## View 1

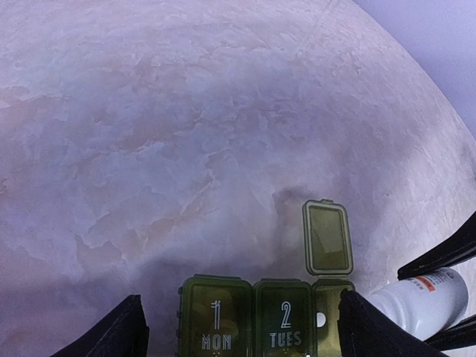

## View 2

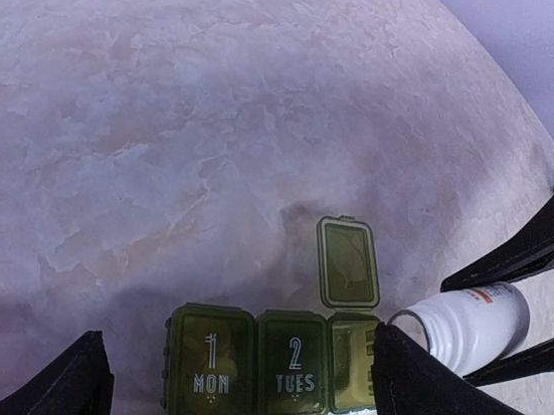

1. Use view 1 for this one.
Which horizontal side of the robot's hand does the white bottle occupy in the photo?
Right.
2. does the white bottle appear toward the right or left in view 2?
Right.
